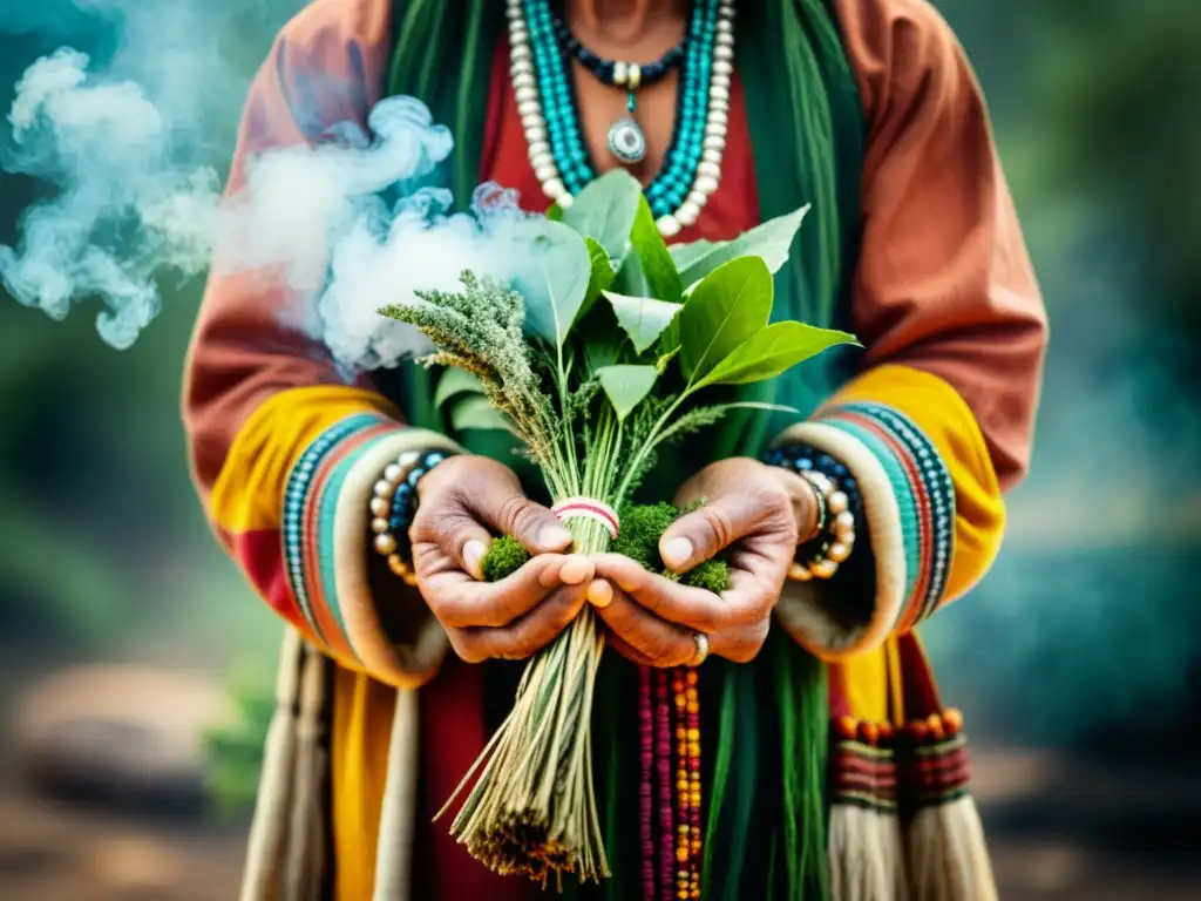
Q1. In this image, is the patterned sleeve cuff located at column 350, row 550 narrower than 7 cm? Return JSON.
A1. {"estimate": false}

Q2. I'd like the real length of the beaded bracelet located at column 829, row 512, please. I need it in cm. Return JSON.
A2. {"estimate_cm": 8}

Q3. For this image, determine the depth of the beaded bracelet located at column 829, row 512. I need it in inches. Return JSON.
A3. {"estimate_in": 47}

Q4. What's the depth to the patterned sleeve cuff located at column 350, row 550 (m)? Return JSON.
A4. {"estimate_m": 1.19}

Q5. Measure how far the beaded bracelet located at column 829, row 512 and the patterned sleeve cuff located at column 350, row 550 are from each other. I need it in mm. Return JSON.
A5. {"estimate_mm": 293}

